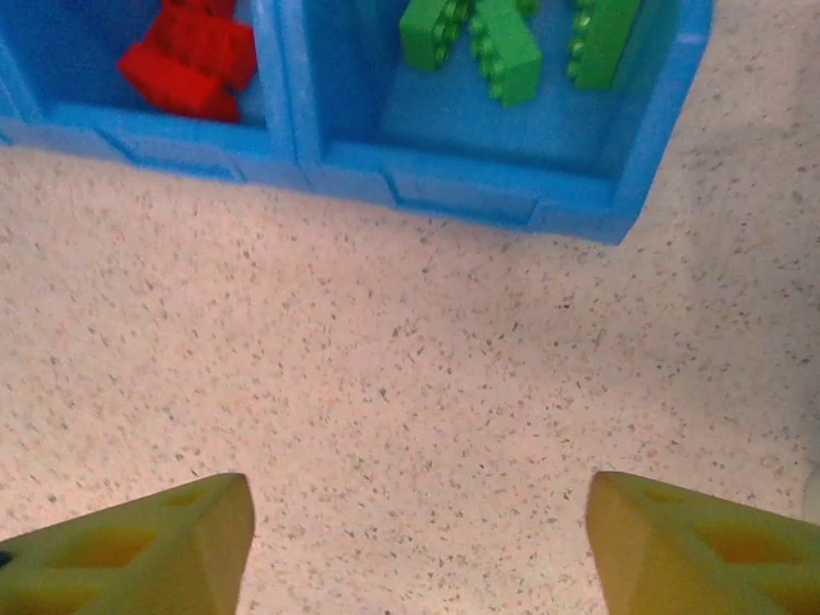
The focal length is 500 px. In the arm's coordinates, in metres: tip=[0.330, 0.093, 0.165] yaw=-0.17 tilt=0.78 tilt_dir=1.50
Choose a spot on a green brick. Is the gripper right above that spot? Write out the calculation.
Green brick: pixel (431, 22)
Going straight down, the gripper lands at: (451, 486)
Offset right in the image ~ -0.001 m
Offset up in the image ~ 0.237 m
Image right, in the arm's axes = (cos(yaw), sin(yaw)) = (cos(-0.17), sin(-0.17)) = (0.986, -0.169)
Image up, in the arm's axes = (-sin(yaw), cos(yaw)) = (0.169, 0.986)
Move = offset right * image right + offset up * image up = -0.001 * (0.986, -0.169) + 0.237 * (0.169, 0.986) = (0.039, 0.234) m
New position = tip + move = (0.330, 0.093) + (0.039, 0.234) = (0.369, 0.327) m
Length of the move = sqrt(0.039**2 + 0.234**2) = 0.237 m
Lined up (within 0.02 m)? 0.237 >= 0.02, so no
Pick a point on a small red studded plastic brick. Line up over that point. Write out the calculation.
Small red studded plastic brick: pixel (169, 83)
Going straight down, the gripper lands at: (451, 486)
Offset right in the image ~ -0.148 m
Offset up in the image ~ 0.214 m
Image right, in the arm's axes = (cos(yaw), sin(yaw)) = (cos(-0.17), sin(-0.17)) = (0.986, -0.169)
Image up, in the arm's axes = (-sin(yaw), cos(yaw)) = (0.169, 0.986)
Move = offset right * image right + offset up * image up = -0.148 * (0.986, -0.169) + 0.214 * (0.169, 0.986) = (-0.110, 0.236) m
New position = tip + move = (0.330, 0.093) + (-0.110, 0.236) = (0.220, 0.329) m
Length of the move = sqrt((-0.110)**2 + 0.236**2) = 0.260 m
Lined up before moving (within 0.02 m)? 0.260 >= 0.02, so no
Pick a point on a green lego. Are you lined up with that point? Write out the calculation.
Green lego: pixel (602, 24)
Going straight down, the gripper lands at: (451, 486)
Offset right in the image ~ 0.083 m
Offset up in the image ~ 0.212 m
Image right, in the arm's axes = (cos(yaw), sin(yaw)) = (cos(-0.17), sin(-0.17)) = (0.986, -0.169)
Image up, in the arm's axes = (-sin(yaw), cos(yaw)) = (0.169, 0.986)
Move = offset right * image right + offset up * image up = 0.083 * (0.986, -0.169) + 0.212 * (0.169, 0.986) = (0.118, 0.195) m
New position = tip + move = (0.330, 0.093) + (0.118, 0.195) = (0.448, 0.288) m
Length of the move = sqrt(0.118**2 + 0.195**2) = 0.228 m
Lined up (within 0.02 m)? 0.228 >= 0.02, so no
